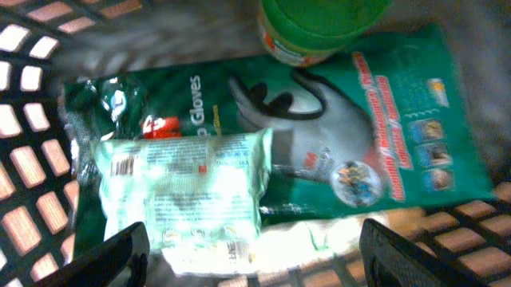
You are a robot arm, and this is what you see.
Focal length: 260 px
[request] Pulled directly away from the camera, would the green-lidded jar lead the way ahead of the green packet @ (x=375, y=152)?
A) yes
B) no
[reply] B)
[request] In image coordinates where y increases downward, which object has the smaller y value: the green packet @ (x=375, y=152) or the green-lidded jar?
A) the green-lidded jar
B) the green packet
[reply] A)
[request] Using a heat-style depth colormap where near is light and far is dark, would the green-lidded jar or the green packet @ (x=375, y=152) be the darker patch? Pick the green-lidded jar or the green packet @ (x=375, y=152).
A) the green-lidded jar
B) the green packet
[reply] B)
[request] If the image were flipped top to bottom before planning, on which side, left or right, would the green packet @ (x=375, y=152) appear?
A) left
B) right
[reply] B)
